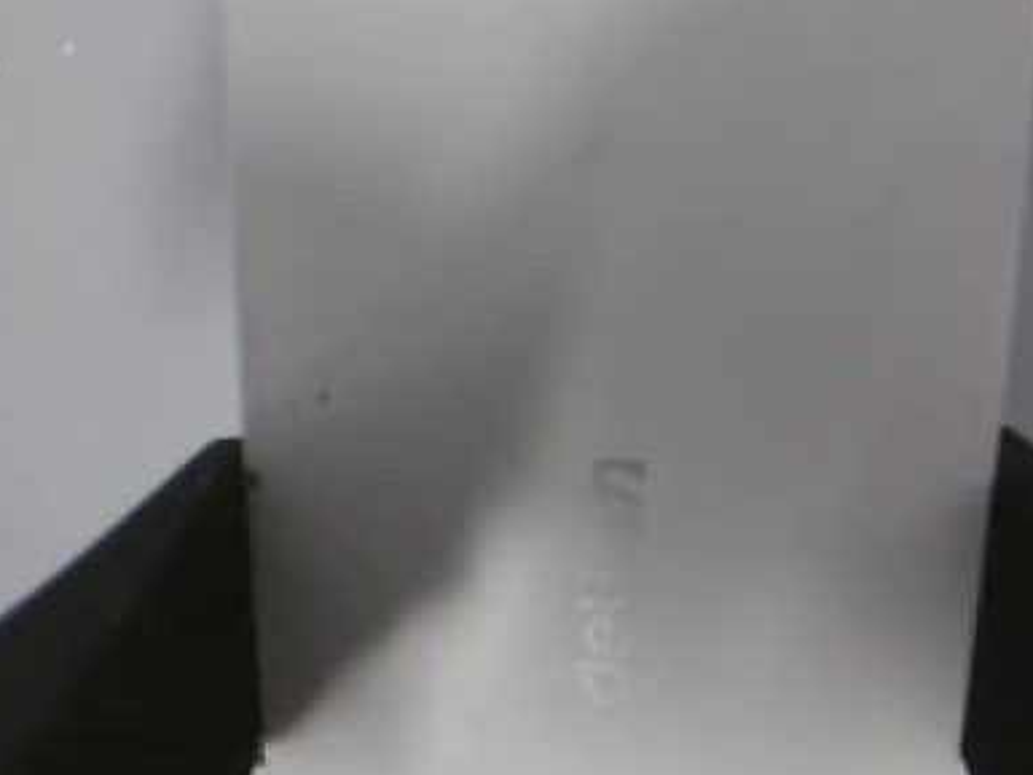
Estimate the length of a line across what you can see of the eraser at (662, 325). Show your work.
Physical size ≈ 6.0 cm
Opposite edges: (240, 325), (1010, 325)
Size in the image = 1010 − 240 = 770 px
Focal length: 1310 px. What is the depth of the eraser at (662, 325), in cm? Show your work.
Distance = focal length × physical size ÷ size in the image = 1310 × 6.0 ÷ 770 = 10.2 cm
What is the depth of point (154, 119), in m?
0.151
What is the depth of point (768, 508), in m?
0.106
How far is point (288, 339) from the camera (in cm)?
10.4
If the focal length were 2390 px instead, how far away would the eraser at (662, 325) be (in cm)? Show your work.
Distance = focal length × physical size ÷ size in the image = 2390 × 6.0 ÷ 770 = 18.6 cm
